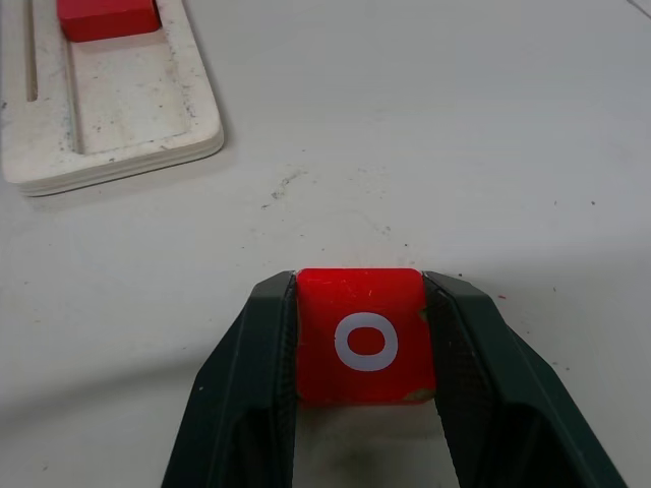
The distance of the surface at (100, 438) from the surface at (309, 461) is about 47mm.
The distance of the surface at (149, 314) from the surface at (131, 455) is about 33mm.
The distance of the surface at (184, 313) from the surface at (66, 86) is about 87mm.
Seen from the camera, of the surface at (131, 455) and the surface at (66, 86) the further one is the surface at (66, 86).
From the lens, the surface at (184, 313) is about 104mm away.
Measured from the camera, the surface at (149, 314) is 103mm away.
